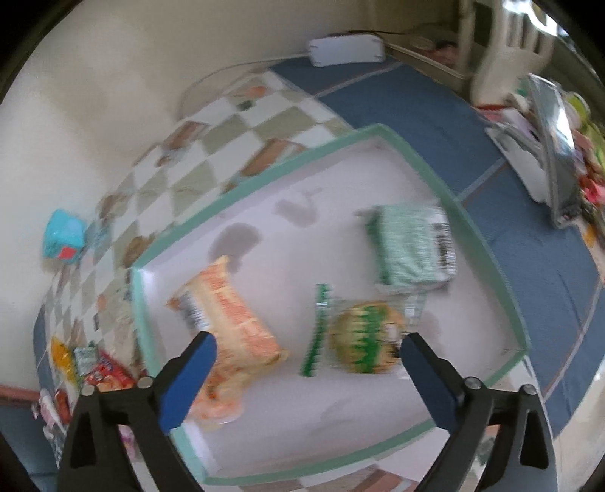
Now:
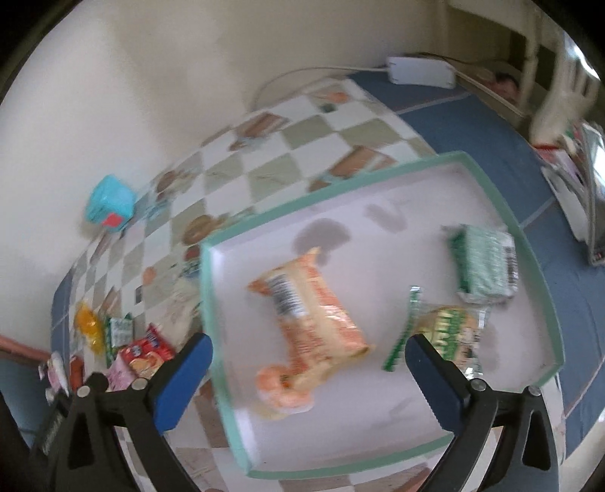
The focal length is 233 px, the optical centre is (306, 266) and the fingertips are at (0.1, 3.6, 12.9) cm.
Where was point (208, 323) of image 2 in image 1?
[144, 343]
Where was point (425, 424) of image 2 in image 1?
[366, 427]
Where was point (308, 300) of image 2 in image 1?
[212, 313]
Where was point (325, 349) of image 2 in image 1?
[235, 360]
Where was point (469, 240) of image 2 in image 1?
[384, 223]
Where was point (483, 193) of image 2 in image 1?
[408, 166]
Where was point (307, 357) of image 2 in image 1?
[220, 369]
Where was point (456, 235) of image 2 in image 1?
[372, 219]
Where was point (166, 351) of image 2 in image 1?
[121, 373]
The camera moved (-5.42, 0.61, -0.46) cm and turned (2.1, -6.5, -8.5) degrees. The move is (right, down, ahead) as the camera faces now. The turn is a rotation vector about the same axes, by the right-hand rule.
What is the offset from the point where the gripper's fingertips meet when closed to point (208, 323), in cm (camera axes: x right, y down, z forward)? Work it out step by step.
Same point in image 1: (144, 343)
Lens distortion: too large to triangulate
Estimated depth: about 19.1 cm
Right of the camera: about -8.8 cm
Down from the camera: about 5.1 cm
From the fingertips = (right, down, depth) - fingertips = (-8.8, 5.1, 19.1) - (0.1, 3.6, 12.9) = (-8.9, 1.5, 6.2) cm
Between the fingers? no
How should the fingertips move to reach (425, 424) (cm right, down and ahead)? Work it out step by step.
Same point in image 1: (366, 427)
Lens distortion: too large to triangulate
Estimated depth: about 13.6 cm
Right of the camera: about 9.5 cm
Down from the camera: about 12.6 cm
From the fingertips = (right, down, depth) - fingertips = (9.5, 12.6, 13.6) - (0.1, 3.6, 12.9) = (9.4, 9.0, 0.7) cm
Between the fingers? no
